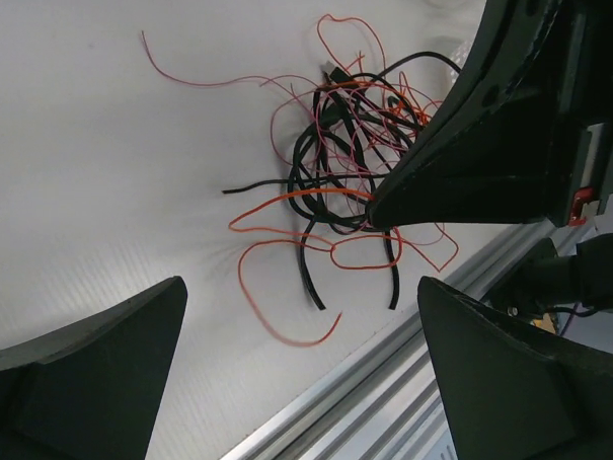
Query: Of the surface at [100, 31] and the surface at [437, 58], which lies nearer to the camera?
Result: The surface at [100, 31], I think.
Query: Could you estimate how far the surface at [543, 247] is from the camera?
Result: It's 591 millimetres away.
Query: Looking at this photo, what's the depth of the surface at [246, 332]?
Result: That's 306 millimetres.
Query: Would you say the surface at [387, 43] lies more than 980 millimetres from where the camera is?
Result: Nope.
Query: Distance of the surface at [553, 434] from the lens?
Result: 68 millimetres or so.
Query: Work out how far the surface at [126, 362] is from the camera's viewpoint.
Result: I'd estimate 100 millimetres.
